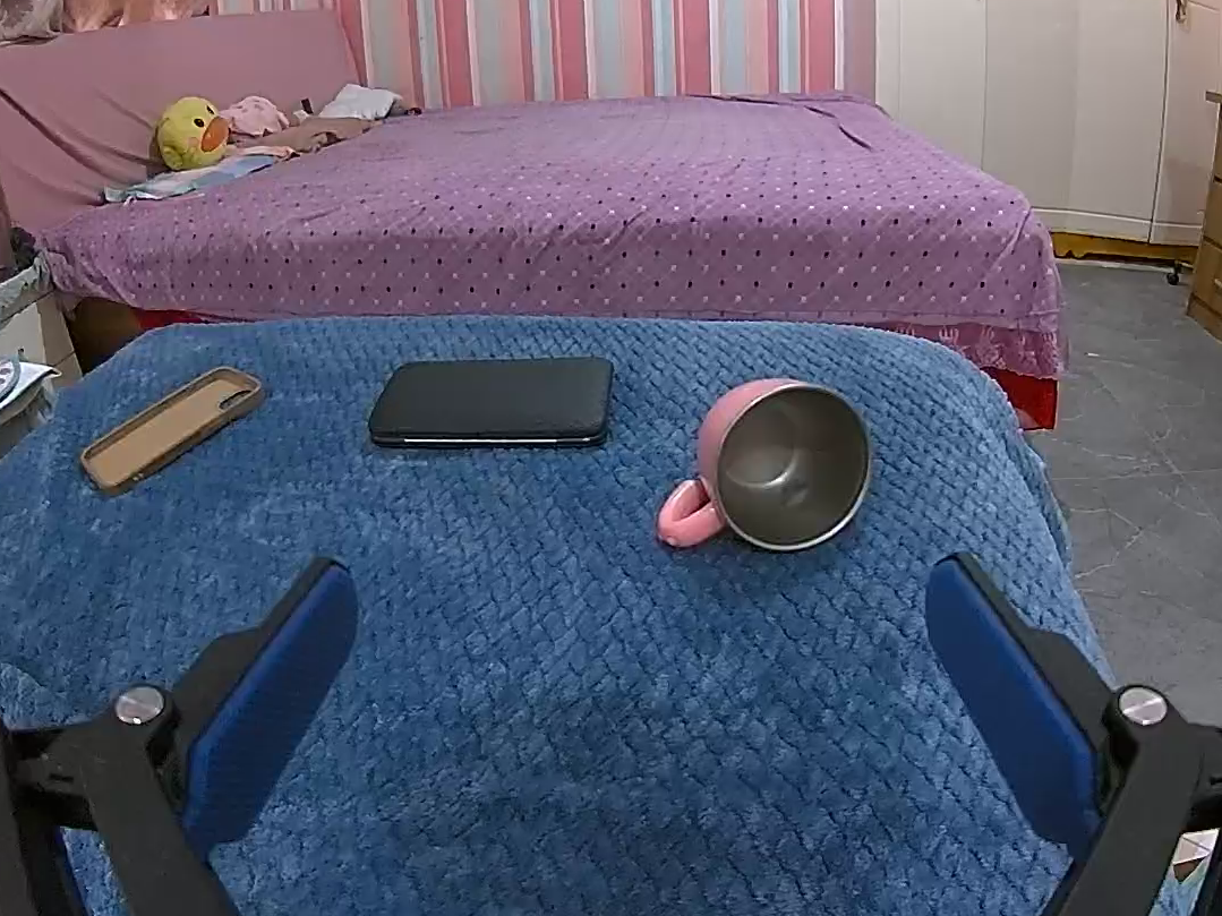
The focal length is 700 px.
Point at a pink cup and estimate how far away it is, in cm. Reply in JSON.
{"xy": [778, 468], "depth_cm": 34.8}
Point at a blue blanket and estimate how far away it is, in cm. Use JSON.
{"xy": [523, 745], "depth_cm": 23.1}
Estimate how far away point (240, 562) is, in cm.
31.7
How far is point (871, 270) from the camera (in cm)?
100.1
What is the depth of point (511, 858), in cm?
18.7
